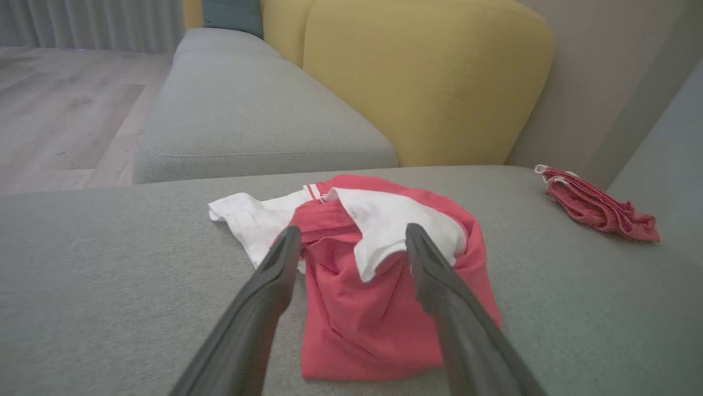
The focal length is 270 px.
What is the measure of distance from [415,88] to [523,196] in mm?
367

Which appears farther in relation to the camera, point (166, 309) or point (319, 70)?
point (319, 70)

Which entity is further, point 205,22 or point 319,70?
point 205,22

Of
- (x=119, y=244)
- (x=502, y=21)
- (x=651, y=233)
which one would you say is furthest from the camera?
(x=502, y=21)

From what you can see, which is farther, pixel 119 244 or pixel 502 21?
pixel 502 21

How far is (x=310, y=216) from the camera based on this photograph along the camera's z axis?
18.8 centimetres

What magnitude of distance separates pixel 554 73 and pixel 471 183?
46.3 cm

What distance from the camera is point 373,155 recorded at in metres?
0.63

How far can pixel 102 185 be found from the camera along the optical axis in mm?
872

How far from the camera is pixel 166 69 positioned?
2222mm

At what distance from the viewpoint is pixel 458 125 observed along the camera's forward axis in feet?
2.01

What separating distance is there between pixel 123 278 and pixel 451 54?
64.7 centimetres

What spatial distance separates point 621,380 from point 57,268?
468mm

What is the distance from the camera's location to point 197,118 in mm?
545

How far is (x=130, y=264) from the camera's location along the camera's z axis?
8.45 inches

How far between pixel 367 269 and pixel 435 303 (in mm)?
52

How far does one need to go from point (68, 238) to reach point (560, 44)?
96.3 cm

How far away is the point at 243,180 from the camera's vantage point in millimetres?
365

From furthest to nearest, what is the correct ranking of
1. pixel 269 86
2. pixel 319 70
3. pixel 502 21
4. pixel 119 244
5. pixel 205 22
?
pixel 205 22 > pixel 319 70 > pixel 269 86 > pixel 502 21 > pixel 119 244

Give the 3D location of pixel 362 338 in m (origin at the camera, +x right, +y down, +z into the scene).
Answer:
(0.007, 0.074, 0.153)

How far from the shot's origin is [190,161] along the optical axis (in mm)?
469

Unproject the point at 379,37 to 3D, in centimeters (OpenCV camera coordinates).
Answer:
(8.2, -49.6, 76.3)

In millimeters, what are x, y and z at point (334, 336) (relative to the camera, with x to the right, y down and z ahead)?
(-10, 78, 166)
